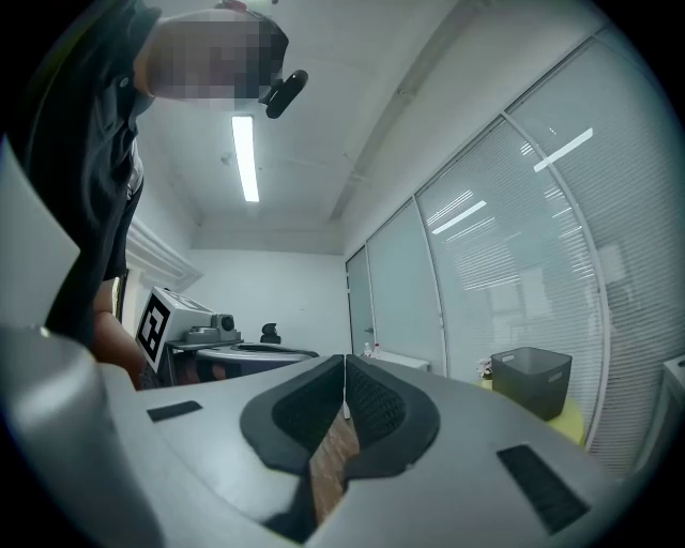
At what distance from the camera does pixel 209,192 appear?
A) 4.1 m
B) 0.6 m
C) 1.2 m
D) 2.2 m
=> D
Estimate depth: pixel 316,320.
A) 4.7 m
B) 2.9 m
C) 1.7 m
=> B
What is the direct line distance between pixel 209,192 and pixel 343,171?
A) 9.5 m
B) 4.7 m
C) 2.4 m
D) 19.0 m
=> C
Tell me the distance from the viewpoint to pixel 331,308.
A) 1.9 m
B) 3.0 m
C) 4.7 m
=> B
